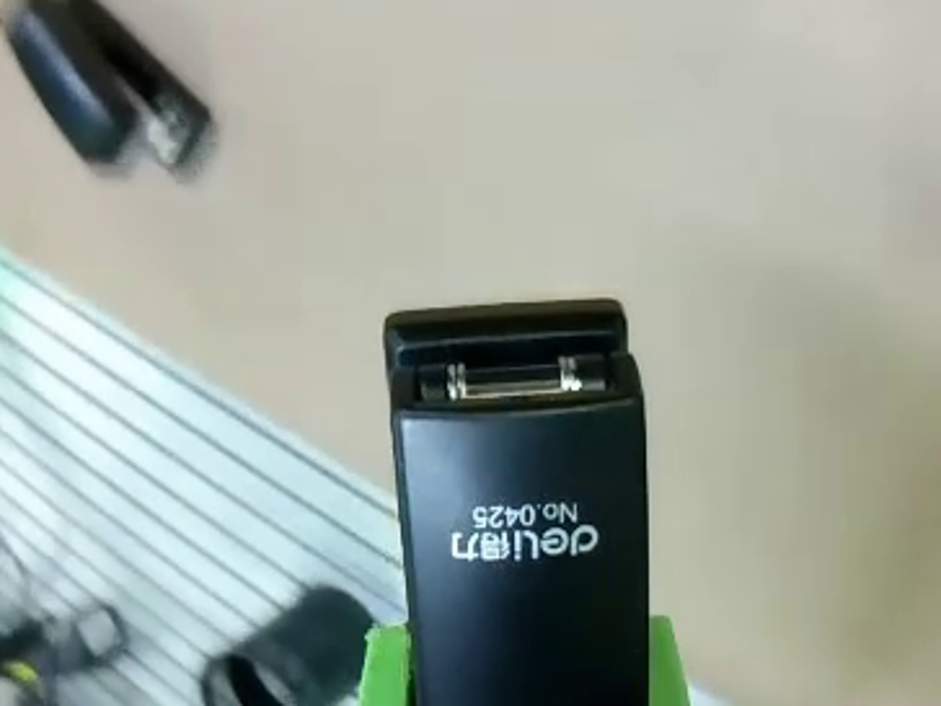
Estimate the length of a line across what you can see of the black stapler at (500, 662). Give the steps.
True size ≈ 2.7 cm
Endpoints: (414, 670), (651, 650)
Size in the image = √((651 − 414)² + (670 − 650)²) = 238 px
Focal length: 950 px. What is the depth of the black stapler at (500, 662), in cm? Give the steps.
Depth = focal length × true size / size in the image = 950 × 2.7 / 238 = 10.8 cm
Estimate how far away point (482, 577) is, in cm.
10.3
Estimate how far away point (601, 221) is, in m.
0.318
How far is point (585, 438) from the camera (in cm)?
10.0
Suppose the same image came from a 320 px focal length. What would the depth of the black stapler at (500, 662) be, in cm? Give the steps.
Depth = focal length × true size / size in the image = 320 × 2.7 / 238 = 3.6 cm
